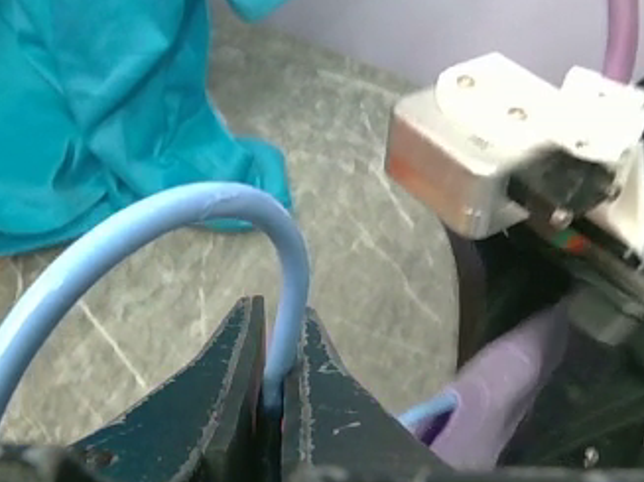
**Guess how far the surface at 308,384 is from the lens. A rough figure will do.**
Around 0.10 m.

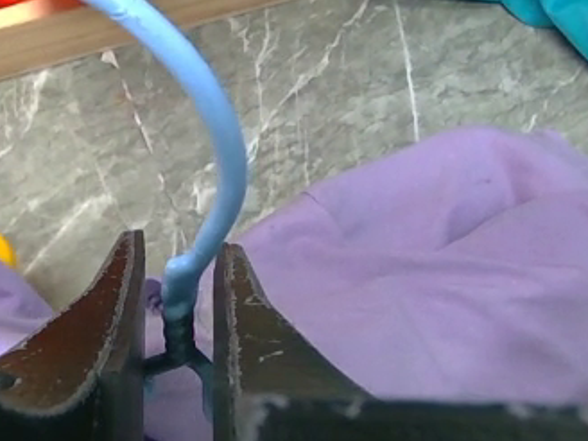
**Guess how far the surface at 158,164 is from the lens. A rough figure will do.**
Around 0.45 m.

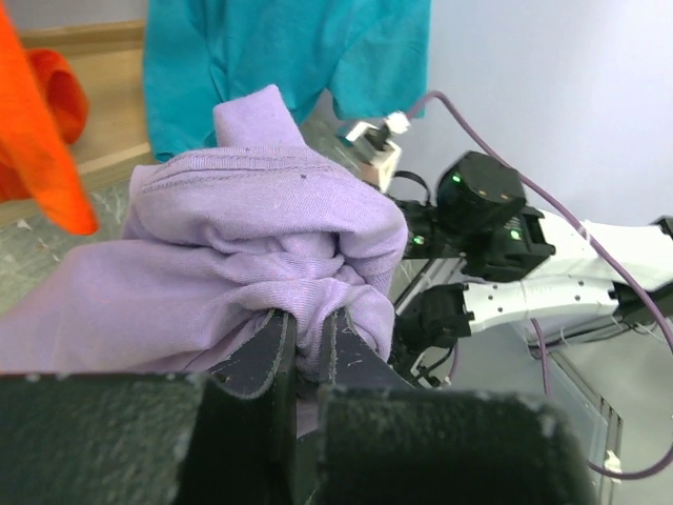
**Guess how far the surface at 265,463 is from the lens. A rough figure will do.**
Around 0.06 m.

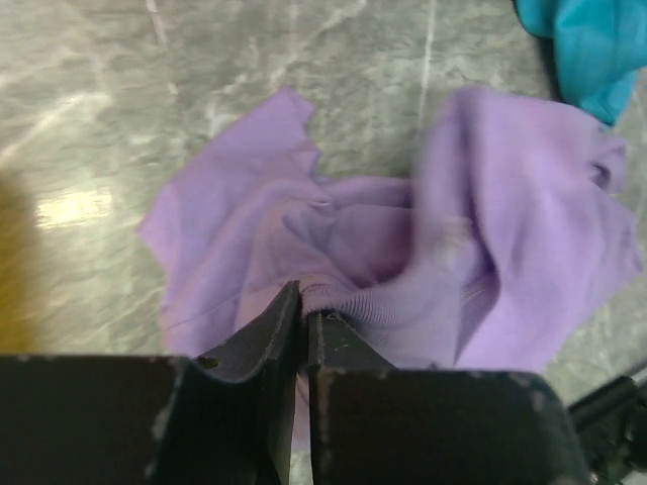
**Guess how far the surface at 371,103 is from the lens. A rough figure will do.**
Around 0.28 m.

